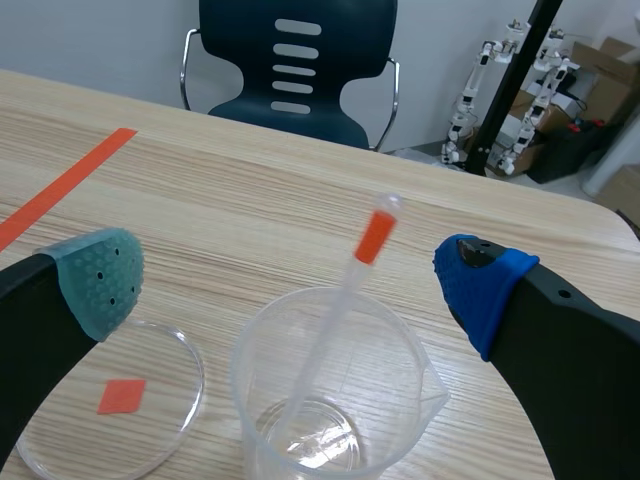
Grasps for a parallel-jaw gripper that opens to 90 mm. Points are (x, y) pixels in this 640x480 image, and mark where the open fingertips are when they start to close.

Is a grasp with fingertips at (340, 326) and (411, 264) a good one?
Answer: No

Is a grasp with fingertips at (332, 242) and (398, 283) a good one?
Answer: Yes

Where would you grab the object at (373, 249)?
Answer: [[342, 243], [393, 276]]

